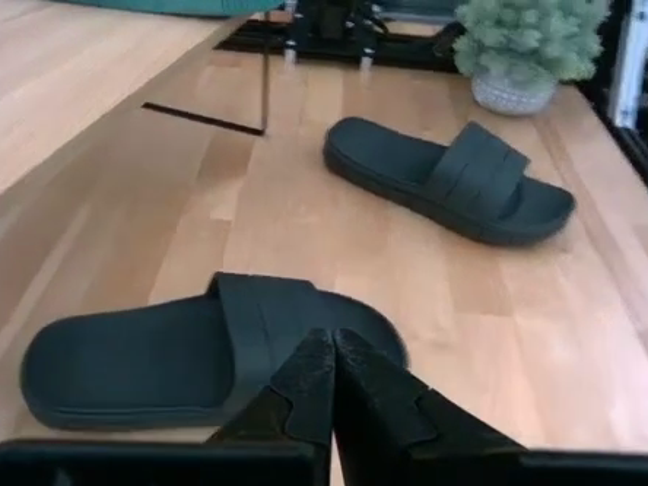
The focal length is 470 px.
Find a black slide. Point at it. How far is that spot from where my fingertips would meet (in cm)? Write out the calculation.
Where the fingertips would meet: pixel (318, 350), depth ≈ 11.0 cm
Black slide: pixel (161, 365), depth ≈ 28.7 cm
Ahead = object depth - fingertip depth = 28.7 - 11.0 = 17.7 cm
Right of the fingertips ≈ -7.9 cm
Down from the fingertips ≈ 4.0 cm
Distance = sqrt(ahead^2 + right^2 + down^2) = sqrt(17.7^2 + (-7.9)^2 + 4.0^2) = 19.8 cm
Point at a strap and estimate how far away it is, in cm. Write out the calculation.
Location: (476, 177)
Edge pixels: (443, 154), (508, 198)
Size in pixels = sqrt((508 - 443)^2 + (198 - 154)^2) = 78 px
Physical size ≈ 6.6 cm
Depth = focal length * physical size / size in pixels = 470 * 6.6 / 78 = 39.8 cm
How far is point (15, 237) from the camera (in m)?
0.393
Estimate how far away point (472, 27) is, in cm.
53.6
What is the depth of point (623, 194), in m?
0.487
